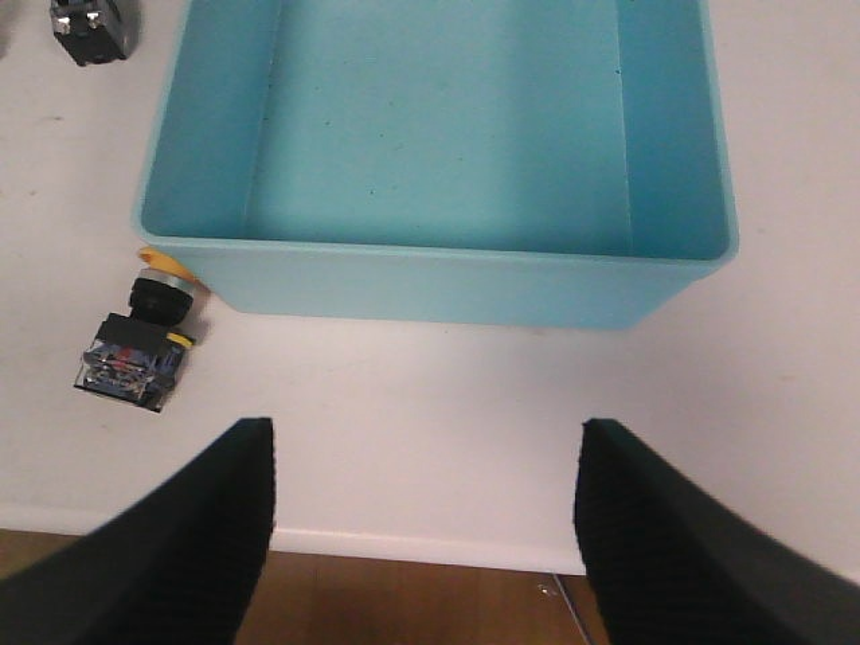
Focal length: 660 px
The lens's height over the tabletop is 0.34 m.
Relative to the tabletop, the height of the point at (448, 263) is 0.09 m.
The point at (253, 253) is 0.09 m above the tabletop.
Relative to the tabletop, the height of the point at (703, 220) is 0.09 m.
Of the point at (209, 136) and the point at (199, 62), the point at (199, 62) is higher.
